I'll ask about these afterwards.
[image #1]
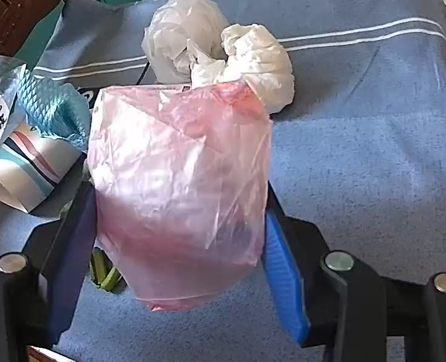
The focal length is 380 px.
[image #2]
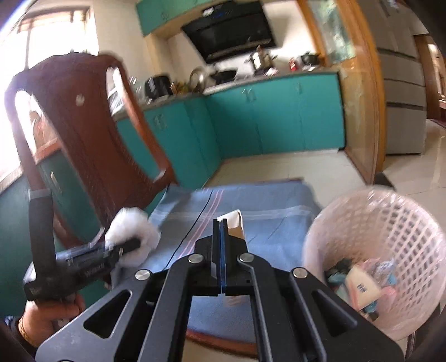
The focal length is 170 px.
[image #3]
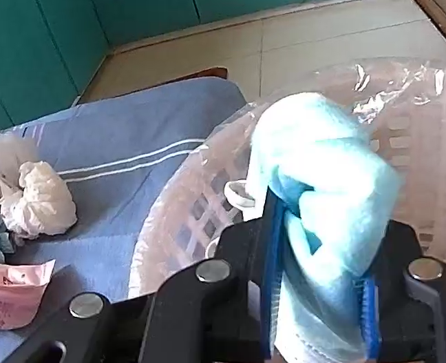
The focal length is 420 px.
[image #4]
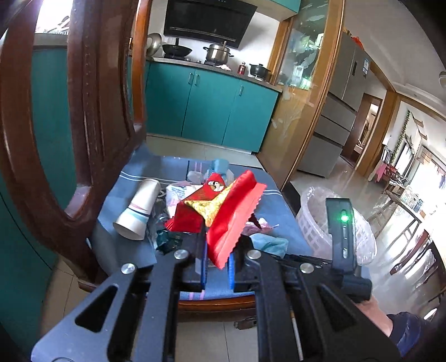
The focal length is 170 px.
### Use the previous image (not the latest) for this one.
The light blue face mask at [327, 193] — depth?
8.7 cm

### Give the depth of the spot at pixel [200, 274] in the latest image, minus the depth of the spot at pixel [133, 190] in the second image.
-34.7 cm

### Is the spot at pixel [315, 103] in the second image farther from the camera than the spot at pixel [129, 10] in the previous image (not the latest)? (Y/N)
N

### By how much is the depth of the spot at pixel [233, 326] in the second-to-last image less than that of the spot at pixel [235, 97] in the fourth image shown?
139.3 cm

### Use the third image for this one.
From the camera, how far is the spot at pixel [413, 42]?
116.1 cm

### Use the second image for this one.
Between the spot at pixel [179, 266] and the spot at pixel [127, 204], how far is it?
37.9 cm

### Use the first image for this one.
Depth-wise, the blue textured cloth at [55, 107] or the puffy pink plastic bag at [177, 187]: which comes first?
The puffy pink plastic bag

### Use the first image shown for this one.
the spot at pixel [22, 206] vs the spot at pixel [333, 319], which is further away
The spot at pixel [22, 206]

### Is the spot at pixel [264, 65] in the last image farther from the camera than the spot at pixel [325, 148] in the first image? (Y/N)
Y

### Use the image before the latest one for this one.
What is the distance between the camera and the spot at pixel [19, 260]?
33.5 cm

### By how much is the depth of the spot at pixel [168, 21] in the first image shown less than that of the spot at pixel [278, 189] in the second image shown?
16.4 cm

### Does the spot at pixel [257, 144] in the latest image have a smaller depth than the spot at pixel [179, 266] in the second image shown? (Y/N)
N

